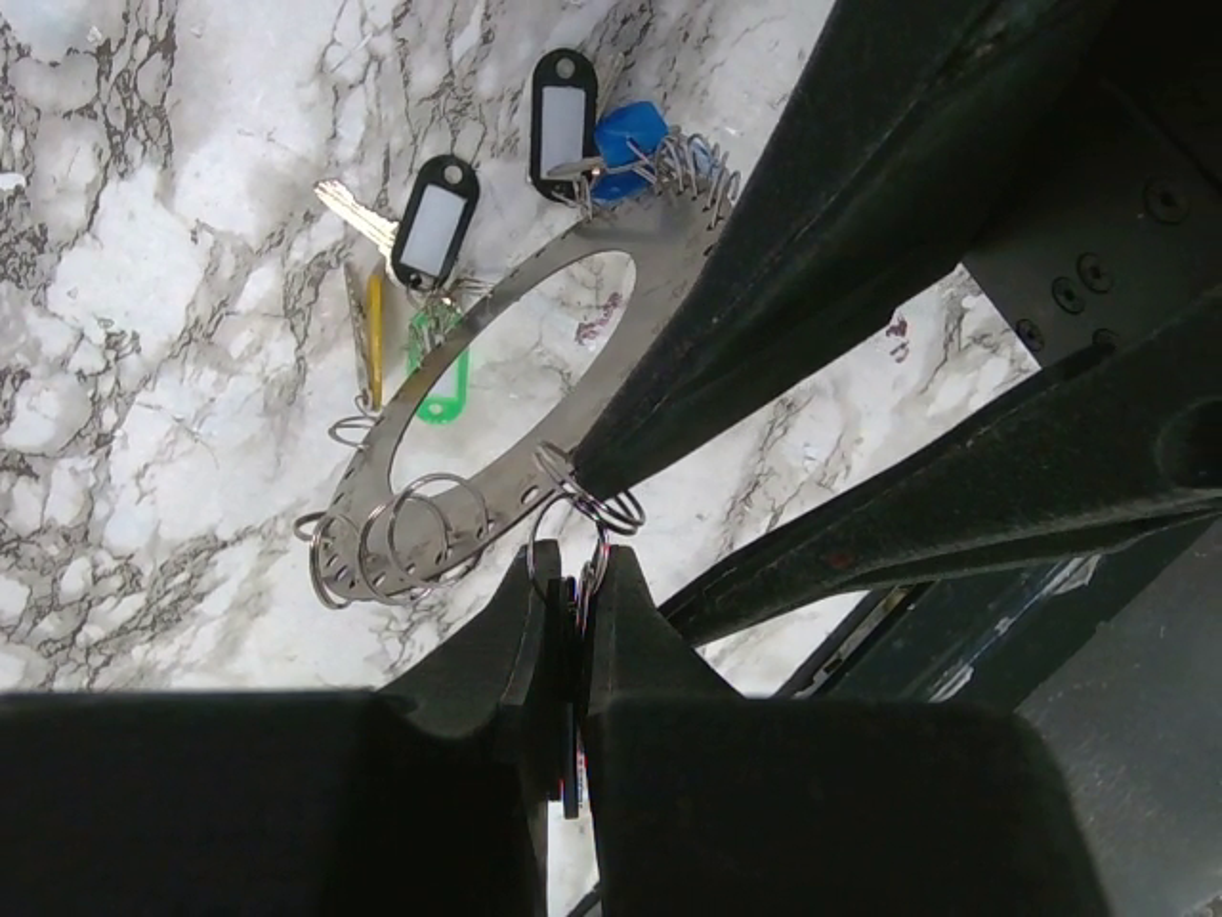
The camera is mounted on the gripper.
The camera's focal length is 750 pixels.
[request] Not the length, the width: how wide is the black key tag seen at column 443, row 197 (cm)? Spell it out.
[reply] Two centimetres
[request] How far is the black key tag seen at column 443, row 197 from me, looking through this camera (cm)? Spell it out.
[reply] Twenty-six centimetres
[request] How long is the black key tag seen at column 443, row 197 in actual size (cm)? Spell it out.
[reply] Five centimetres
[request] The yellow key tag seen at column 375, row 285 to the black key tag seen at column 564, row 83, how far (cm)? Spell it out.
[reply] Ten centimetres
